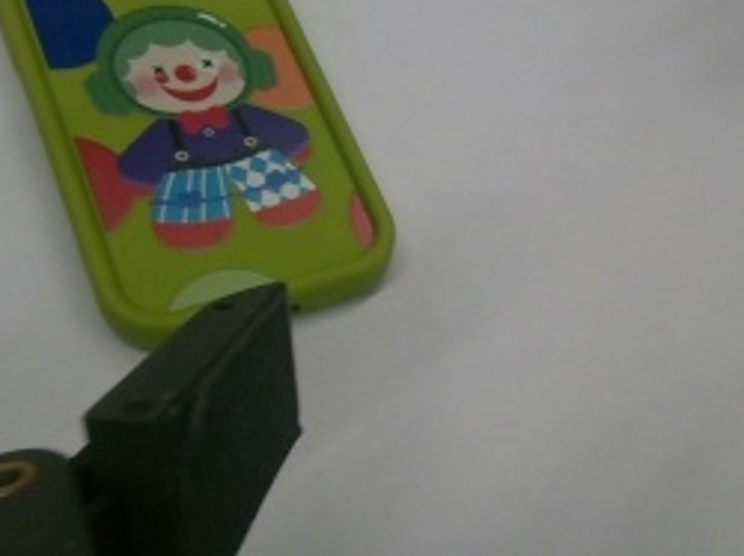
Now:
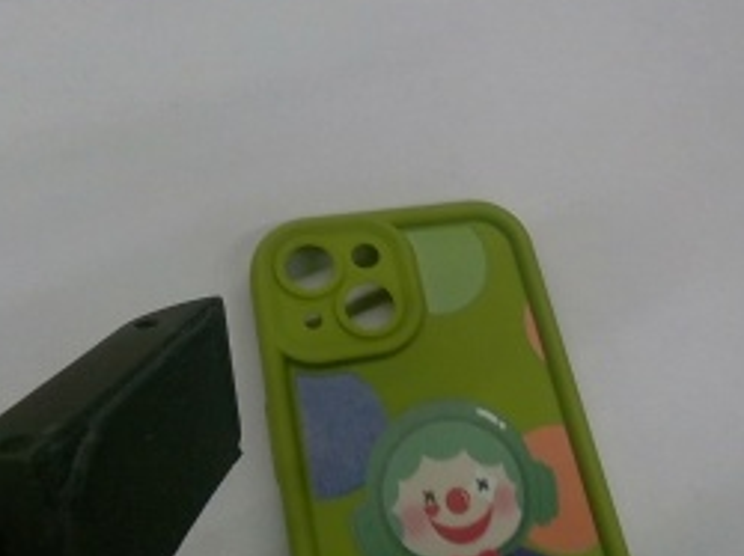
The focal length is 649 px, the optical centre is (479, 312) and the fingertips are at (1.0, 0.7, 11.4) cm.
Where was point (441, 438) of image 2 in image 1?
[166, 32]
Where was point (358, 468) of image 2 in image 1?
[88, 49]
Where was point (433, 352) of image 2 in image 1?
out of view
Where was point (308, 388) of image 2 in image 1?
out of view
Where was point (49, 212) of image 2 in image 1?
out of view
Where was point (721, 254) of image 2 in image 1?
out of view
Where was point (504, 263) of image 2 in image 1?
out of view
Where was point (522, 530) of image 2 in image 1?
[245, 94]
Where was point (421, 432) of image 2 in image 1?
[147, 27]
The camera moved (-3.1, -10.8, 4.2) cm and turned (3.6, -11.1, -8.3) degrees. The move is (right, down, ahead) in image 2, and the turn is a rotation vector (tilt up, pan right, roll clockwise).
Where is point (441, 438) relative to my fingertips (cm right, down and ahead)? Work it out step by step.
In image 1: (166, 32)
Lens distortion: small
Corrected for the turn = (166, 32) rotated by (-3.6, 11.1, 8.3) degrees = (351, 65)
Parallax in y = 65 - 438 = -373 px
Pixels from centre = 65 - 312 = -247 px
Depth = (focal length * move down - pixels from centre * move ahead) / parallax = (649 * (-10.8) - (-247) * 4.2) / (-373) = (-7009.2 - (-1037.4)) / (-373) = -5971.8 / (-373) = 16.0 cm
Right of the camera = (x - centre x) * depth / focal length = (441 - 479) * 16.0 / 649 = -0.9 cm
Down from the camera = (y - centre y) * depth / focal length = (438 - 312) * 16.0 / 649 = 3.1 cm
From the fingertips = (right, down, depth) - fingertips = (-0.9, 3.1, 16.0) - (1.0, 0.7, 11.4) = (-1.9, 2.4, 4.6) cm
Between the fingers? no
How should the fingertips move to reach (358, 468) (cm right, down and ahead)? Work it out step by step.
In image 1: (88, 49)
Lens distortion: small
Corrected for the turn = (88, 49) rotated by (-3.6, 11.1, 8.3) degrees = (283, 76)
Parallax in y = 76 - 468 = -392 px
Pixels from centre = 76 - 312 = -236 px
Depth = (focal length * move down - pixels from centre * move ahead) / parallax = (649 * (-10.8) - (-236) * 4.2) / (-392) = (-7009.2 - (-991.2)) / (-392) = -6018 / (-392) = 15.4 cm
Right of the camera = (x - centre x) * depth / focal length = (358 - 479) * 15.4 / 649 = -2.9 cm
Down from the camera = (y - centre y) * depth / focal length = (468 - 312) * 15.4 / 649 = 3.7 cm
From the fingertips = (right, down, depth) - fingertips = (-2.9, 3.7, 15.4) - (1.0, 0.7, 11.4) = (-3.9, 3.0, 4.0) cm
Between the fingers? no
